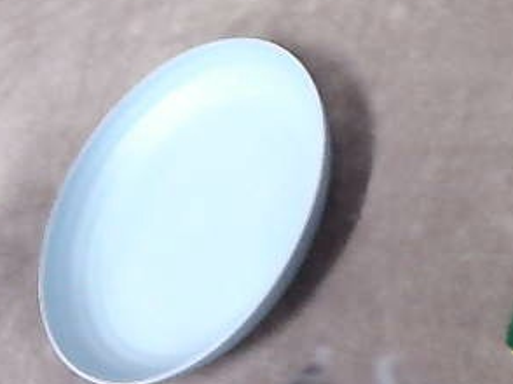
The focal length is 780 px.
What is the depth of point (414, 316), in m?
0.337
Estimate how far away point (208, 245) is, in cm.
41.9
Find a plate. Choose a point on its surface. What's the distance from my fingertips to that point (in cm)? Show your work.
Where the fingertips would meet: at (356, 374), depth: about 13.4 cm
Plate: at (191, 203), depth: about 43.9 cm
Forward = object depth - fingertip depth = 43.9 - 13.4 = 30.5 cm
Right of the fingertips: about -9.3 cm
Down from the fingertips: about -3.7 cm
Straight-line distance = sqrt(forward^2 + right^2 + down^2) = sqrt(30.5^2 + (-9.3)^2 + (-3.7)^2) = 32.1 cm
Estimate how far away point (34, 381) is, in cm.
46.4
